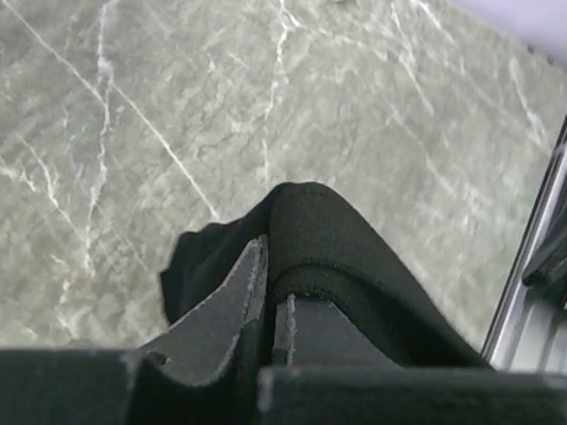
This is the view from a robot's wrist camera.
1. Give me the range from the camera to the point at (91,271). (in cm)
44.7 centimetres
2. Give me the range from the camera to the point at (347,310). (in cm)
10.9 centimetres
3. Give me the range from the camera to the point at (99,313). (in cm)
43.4 centimetres
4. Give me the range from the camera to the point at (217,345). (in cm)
8.3 centimetres
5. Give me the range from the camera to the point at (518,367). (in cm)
48.8 centimetres
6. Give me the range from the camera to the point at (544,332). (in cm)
51.0 centimetres
